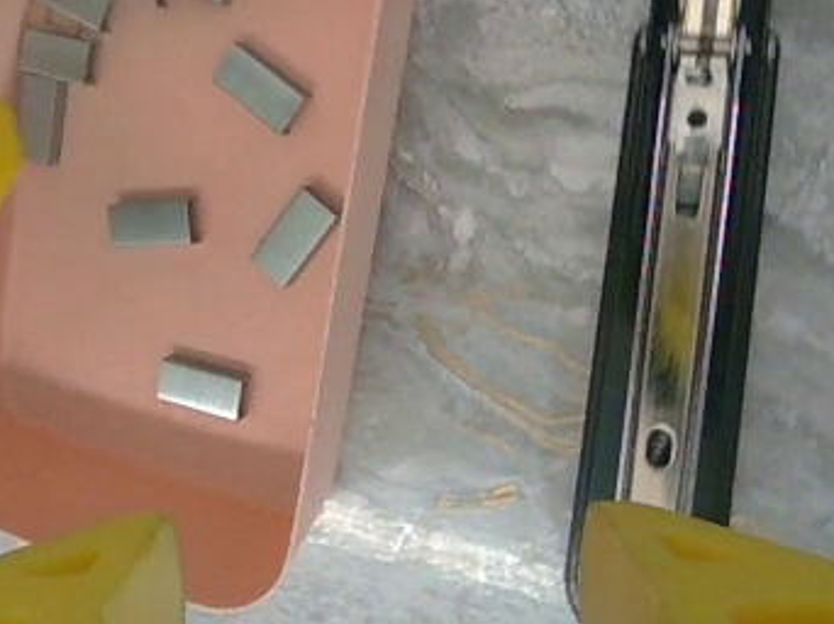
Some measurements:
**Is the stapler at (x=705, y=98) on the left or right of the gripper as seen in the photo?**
Right

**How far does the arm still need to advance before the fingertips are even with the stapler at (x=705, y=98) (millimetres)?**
118mm

